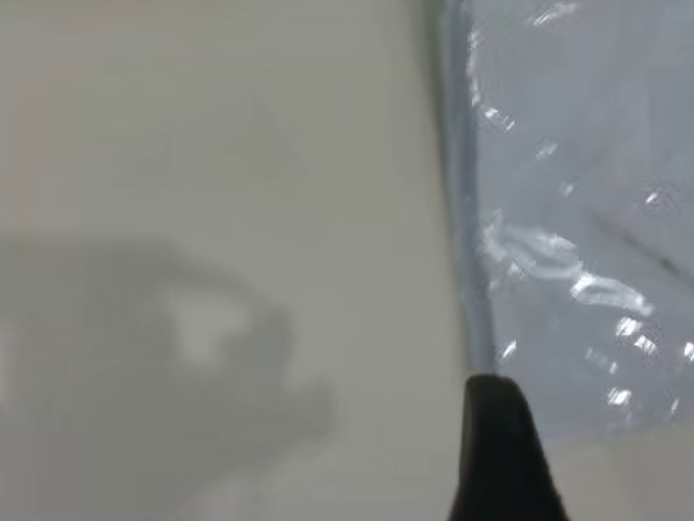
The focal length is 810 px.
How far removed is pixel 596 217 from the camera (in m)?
0.41

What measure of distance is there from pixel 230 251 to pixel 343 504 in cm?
12.4

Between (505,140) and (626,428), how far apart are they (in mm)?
157

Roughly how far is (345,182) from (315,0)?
0.287ft

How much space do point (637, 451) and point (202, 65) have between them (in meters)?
0.28

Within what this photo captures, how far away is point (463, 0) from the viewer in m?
0.40

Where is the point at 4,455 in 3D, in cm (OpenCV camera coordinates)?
(-13.7, 7.8, 33.1)

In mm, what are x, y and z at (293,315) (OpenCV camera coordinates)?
(-24, 25, 369)

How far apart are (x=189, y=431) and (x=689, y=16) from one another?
333 mm

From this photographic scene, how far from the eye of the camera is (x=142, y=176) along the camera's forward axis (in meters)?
0.35

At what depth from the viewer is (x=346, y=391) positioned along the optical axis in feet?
1.22

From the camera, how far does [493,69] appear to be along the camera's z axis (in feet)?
1.31

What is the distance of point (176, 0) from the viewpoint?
0.37 m

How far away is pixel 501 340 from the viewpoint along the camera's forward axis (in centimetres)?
39.4

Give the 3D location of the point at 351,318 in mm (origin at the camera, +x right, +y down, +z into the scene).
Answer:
(2, 27, 376)

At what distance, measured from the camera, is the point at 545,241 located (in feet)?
1.32

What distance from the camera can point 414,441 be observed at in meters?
0.38

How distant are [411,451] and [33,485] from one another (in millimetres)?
162
